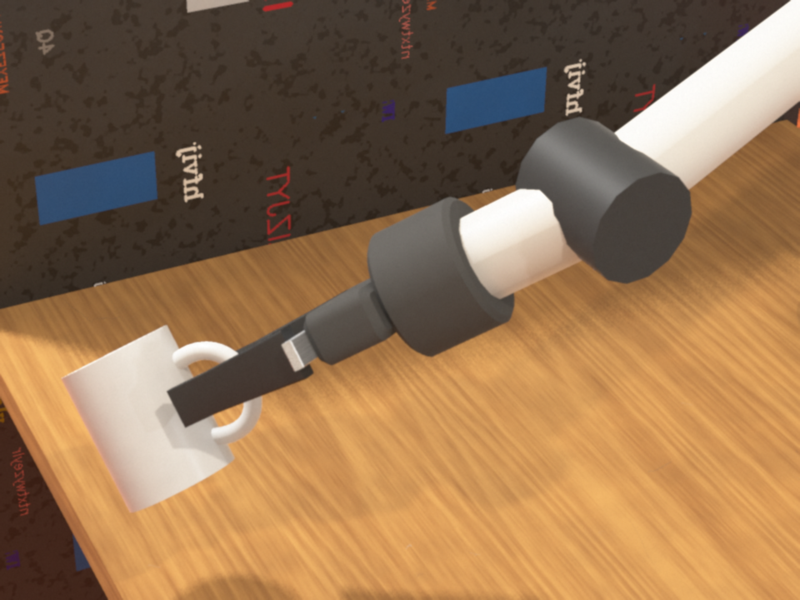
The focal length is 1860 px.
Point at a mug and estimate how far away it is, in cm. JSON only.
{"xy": [151, 419], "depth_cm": 100.0}
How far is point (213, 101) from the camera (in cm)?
132.2
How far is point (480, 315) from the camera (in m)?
0.936
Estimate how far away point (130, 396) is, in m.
0.999
